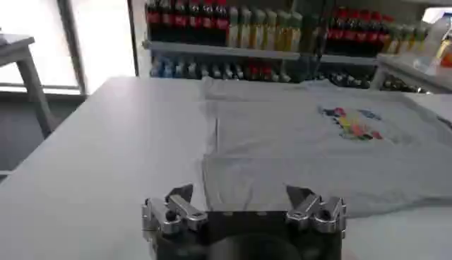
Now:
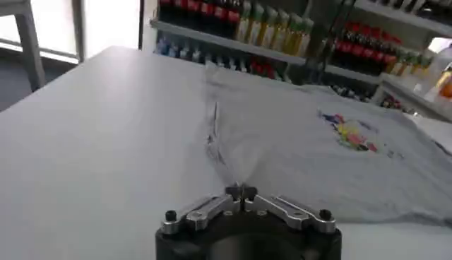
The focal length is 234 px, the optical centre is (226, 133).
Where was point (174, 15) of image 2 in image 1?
[165, 33]
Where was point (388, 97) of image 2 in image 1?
[389, 76]
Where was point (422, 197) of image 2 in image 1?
[433, 179]
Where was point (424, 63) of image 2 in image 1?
[421, 36]
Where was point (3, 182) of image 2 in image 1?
[33, 230]
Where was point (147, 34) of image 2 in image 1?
[141, 56]
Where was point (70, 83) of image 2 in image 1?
[78, 123]
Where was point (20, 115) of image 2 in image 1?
[37, 163]
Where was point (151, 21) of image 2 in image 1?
[143, 42]
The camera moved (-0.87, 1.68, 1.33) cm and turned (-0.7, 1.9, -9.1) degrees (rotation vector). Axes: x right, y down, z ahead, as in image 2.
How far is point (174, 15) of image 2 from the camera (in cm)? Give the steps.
Match in image 1: (165, 33)
Lens distortion: small
Without the rotation = (165, 33) rotated by (0.7, -1.9, 9.1) degrees = (173, 20)
Shift in y = 20 − 15 = 5 px, too small to triangulate
Estimated depth ≈ 122.8 cm
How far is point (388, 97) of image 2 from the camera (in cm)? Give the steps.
Match in image 1: (389, 76)
Lens distortion: small
Without the rotation = (389, 76) rotated by (0.7, -1.9, 9.1) degrees = (385, 100)
Shift in x = 385 − 388 = -3 px, too small to triangulate
Estimated depth ≈ 154.5 cm
